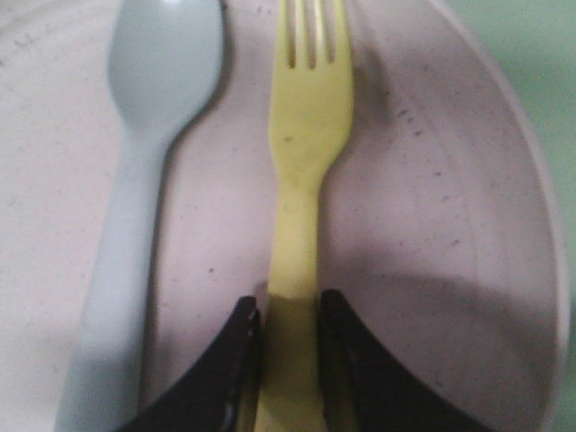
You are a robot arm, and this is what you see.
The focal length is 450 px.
1. How distant is the surface at (12, 143) from the surface at (494, 41)? [cm] Just the number.
14.8
2. Range to the surface at (383, 421)? [cm] Just the number.
6.4
3. Distance of the surface at (226, 218) from the lens? [cm] Just the number.
13.1
4. For this image, determine the depth of the surface at (12, 143). [cm] Just the number.
13.1
5. Estimate the camera's range to the surface at (494, 41). [cm] Just the number.
14.2
6. How much distance separates the camera from the surface at (470, 260)? [cm] Just the number.
12.8
7. The surface at (131, 220) from the surface at (226, 218), distance? [cm] Just the number.
2.6
8. What is the depth value of the surface at (495, 369)? [cm] Just the number.
11.8
